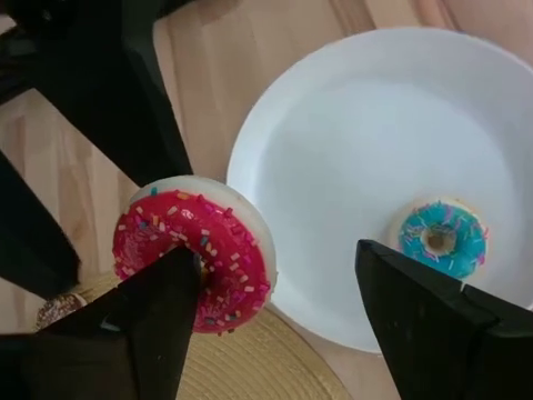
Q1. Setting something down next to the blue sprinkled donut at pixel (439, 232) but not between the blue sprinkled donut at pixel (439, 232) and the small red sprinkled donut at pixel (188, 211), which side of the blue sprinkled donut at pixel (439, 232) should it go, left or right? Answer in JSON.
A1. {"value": "right"}

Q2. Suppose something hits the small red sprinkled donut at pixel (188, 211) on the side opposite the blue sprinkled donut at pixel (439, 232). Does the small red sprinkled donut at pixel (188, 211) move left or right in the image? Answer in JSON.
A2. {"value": "right"}

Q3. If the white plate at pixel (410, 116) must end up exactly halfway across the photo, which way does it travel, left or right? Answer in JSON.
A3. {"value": "left"}

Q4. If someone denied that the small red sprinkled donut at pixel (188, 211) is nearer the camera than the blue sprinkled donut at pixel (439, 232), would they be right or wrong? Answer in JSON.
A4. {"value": "wrong"}

